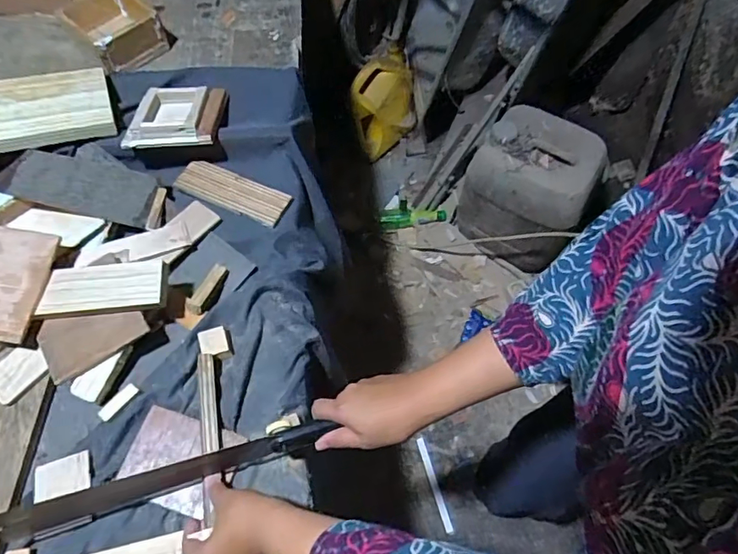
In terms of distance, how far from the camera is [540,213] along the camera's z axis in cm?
121.6

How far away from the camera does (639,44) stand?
59.32 inches

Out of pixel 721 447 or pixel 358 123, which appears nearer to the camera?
pixel 721 447

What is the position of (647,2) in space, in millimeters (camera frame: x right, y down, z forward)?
(692, -679, 1257)

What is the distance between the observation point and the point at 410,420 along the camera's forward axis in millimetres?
469

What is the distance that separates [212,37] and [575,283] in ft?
2.459

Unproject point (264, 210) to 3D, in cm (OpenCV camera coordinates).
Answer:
(-13.7, -8.7, 66.5)

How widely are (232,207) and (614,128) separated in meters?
1.339

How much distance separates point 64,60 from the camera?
86.5 centimetres

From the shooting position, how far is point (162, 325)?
60.4 centimetres

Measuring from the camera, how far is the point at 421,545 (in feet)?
1.105

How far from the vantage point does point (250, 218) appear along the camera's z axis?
66.4cm

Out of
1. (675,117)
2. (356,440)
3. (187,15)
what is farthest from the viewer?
(675,117)

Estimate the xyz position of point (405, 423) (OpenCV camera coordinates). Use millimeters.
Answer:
(34, 136, 471)

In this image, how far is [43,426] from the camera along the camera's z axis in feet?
1.777

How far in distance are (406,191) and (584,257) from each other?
1.213 m

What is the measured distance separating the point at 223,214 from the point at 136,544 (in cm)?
38.5

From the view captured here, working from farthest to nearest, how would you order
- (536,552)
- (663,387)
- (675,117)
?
(675,117) > (536,552) > (663,387)

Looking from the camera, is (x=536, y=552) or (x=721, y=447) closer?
(x=721, y=447)

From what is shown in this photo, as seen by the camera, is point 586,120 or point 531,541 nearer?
point 531,541

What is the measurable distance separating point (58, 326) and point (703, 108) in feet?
4.790

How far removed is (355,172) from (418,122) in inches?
10.62

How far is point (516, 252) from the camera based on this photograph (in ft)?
4.596
